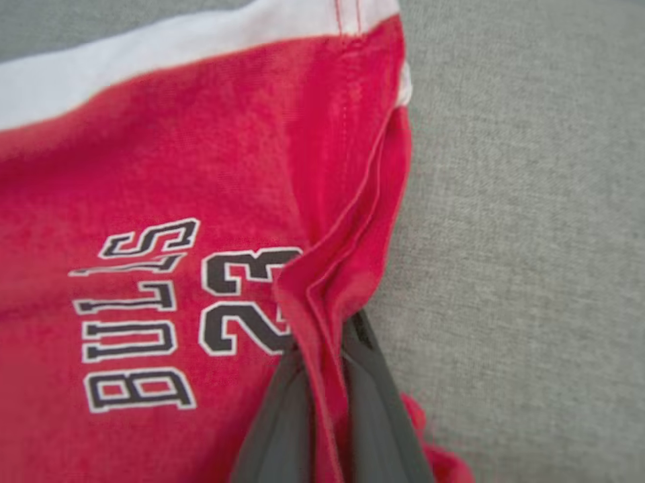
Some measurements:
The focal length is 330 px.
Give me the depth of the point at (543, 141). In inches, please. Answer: 4.1 inches from the camera.
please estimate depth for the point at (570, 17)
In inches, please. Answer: It's about 4.9 inches away.
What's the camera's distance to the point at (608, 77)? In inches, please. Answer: About 4.5 inches from the camera.
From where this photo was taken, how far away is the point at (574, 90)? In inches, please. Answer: The depth is 4.5 inches.
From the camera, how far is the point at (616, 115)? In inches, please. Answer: I'd estimate 4.3 inches.
